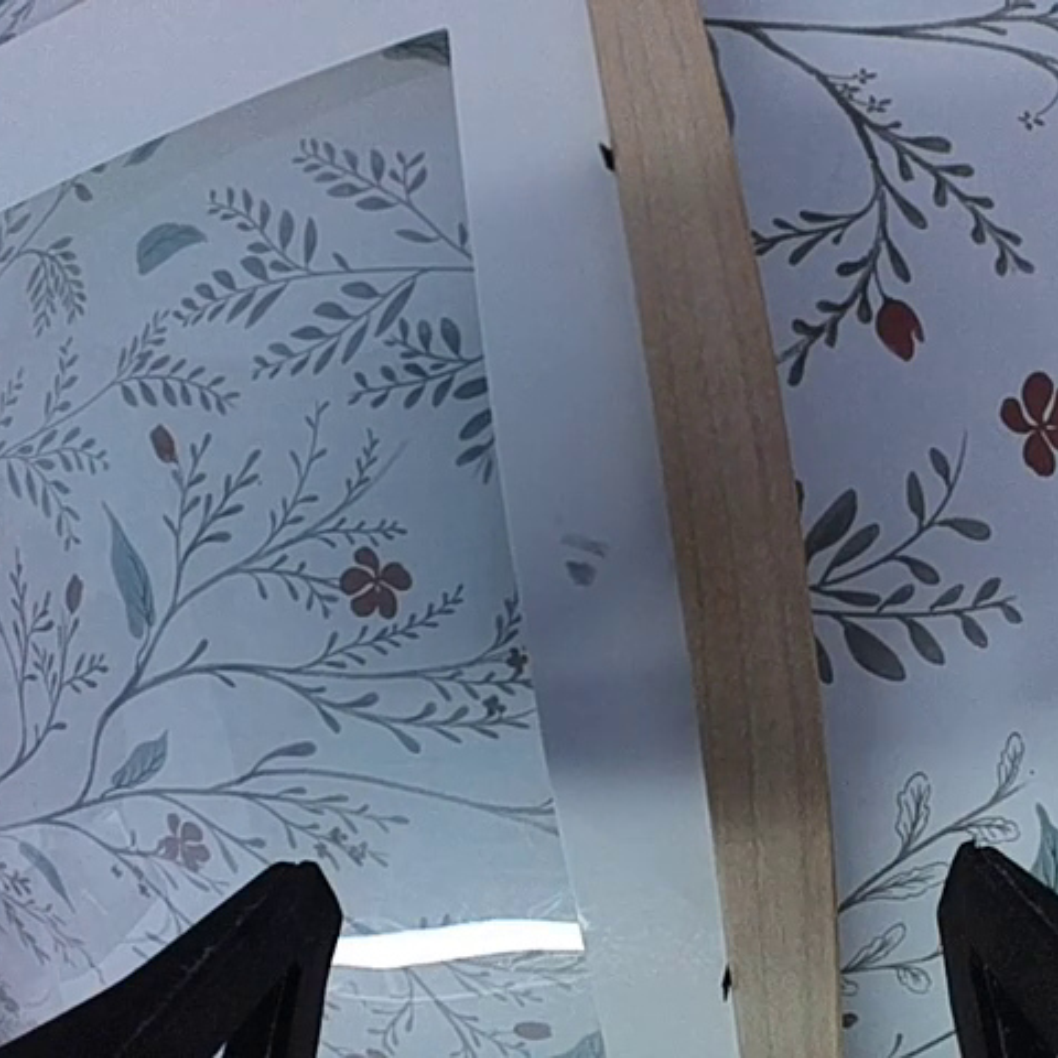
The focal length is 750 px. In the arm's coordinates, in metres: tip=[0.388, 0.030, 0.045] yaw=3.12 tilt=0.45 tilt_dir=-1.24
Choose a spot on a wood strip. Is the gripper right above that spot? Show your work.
Wood strip: at (715, 384)
Spot straight below the gripper: (663, 817)
Gap right in the image ≈ 0.010 m
Gap up in the image ≈ 0.071 m
Image right, in the arm's axes = (cos(yaw), sin(yaw)) = (cos(3.12), sin(3.12)) = (-1.000, 0.022)
Image up, in the arm's axes = (-sin(yaw), cos(yaw)) = (-0.022, -1.000)
Move = gap right × image right + gap up × image up = 0.010 × (-1.000, 0.022) + 0.071 × (-0.022, -1.000) = (-0.012, -0.071) m
New position = tip + move = (0.388, 0.030) + (-0.012, -0.071) = (0.376, -0.041) m
Distance to move = √((-0.012)² + (-0.071)²) = 0.072 m
Lined up (within 0.02 m)? 0.072 ≥ 0.02, so no
